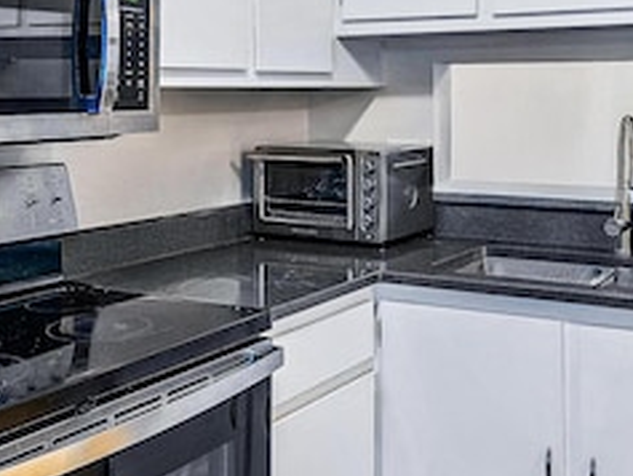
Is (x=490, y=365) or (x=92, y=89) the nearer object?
(x=92, y=89)

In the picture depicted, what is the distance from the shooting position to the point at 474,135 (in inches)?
130

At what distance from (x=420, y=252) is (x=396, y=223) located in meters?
0.14

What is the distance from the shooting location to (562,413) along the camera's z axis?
2204mm

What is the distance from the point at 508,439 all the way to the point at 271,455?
1.95 feet

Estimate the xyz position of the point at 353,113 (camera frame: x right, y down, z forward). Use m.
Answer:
(0.12, -0.41, 3.11)

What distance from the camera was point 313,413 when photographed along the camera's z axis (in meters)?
2.21

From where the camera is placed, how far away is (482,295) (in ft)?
7.46

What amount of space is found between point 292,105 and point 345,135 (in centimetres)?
20

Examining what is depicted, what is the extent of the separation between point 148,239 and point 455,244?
879mm

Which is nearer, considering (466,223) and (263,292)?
(263,292)

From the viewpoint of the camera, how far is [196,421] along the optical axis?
5.94 ft

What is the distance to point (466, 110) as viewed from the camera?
315 cm

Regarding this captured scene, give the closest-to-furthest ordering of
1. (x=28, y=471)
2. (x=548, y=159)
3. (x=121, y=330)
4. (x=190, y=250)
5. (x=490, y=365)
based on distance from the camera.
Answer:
(x=28, y=471), (x=121, y=330), (x=490, y=365), (x=190, y=250), (x=548, y=159)

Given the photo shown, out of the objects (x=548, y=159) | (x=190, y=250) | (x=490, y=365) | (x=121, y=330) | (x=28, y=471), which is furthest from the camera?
(x=548, y=159)

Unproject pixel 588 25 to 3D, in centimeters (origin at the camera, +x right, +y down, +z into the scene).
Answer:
(71, -55, 238)

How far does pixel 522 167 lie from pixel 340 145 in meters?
1.21

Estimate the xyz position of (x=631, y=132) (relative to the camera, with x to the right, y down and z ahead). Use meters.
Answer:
(0.87, -0.29, 2.54)

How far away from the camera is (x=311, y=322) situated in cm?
219

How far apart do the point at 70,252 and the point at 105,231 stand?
4.9 inches

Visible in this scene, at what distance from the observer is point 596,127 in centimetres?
406

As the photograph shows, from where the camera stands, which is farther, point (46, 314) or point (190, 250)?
point (190, 250)

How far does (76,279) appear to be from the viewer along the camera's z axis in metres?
2.39
